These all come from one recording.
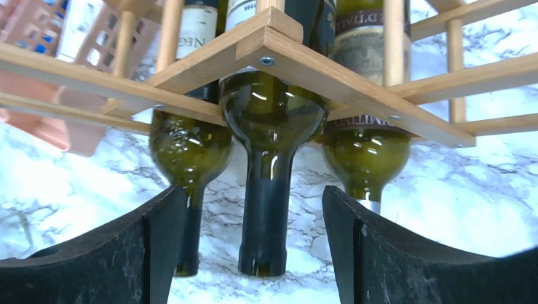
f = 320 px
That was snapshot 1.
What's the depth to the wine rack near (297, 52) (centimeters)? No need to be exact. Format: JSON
{"result_cm": 13}
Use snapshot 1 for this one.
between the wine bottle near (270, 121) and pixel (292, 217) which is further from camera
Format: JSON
{"result": "pixel (292, 217)"}
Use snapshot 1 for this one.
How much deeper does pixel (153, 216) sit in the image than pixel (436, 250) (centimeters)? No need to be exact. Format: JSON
{"result_cm": 3}
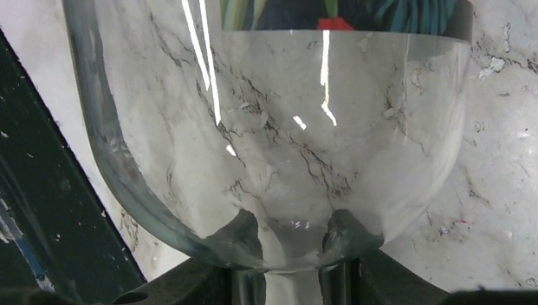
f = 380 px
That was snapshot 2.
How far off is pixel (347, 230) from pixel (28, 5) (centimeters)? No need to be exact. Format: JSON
{"result_cm": 18}
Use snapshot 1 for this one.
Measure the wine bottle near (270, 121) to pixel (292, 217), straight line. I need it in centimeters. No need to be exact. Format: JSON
{"result_cm": 18}
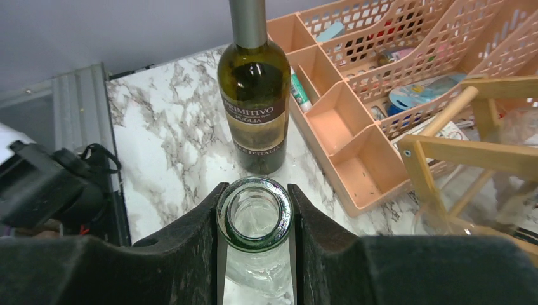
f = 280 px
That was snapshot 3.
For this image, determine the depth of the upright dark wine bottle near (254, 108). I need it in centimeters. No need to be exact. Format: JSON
{"result_cm": 27}
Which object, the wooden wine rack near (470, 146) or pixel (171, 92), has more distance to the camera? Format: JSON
{"result": "pixel (171, 92)"}
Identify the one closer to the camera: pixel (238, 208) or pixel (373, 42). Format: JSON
{"result": "pixel (238, 208)"}
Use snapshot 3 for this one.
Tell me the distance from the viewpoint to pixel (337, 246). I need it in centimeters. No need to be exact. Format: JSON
{"result_cm": 7}
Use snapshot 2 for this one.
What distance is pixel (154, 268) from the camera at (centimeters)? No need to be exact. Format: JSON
{"result_cm": 19}
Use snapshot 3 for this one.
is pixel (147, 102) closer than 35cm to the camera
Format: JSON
{"result": false}
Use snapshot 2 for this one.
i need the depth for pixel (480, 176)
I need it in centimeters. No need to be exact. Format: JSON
{"result_cm": 13}
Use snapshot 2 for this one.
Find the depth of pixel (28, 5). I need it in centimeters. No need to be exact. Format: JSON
{"result_cm": 19}
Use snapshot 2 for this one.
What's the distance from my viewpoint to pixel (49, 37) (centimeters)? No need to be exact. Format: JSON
{"result_cm": 19}
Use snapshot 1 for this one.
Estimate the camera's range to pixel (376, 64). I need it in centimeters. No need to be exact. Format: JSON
{"result_cm": 25}
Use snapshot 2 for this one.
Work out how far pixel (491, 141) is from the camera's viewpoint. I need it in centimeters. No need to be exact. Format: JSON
{"result_cm": 12}
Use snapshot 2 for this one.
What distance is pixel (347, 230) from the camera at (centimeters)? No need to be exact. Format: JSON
{"result_cm": 10}
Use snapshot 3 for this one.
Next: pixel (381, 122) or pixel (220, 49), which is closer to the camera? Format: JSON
{"result": "pixel (381, 122)"}
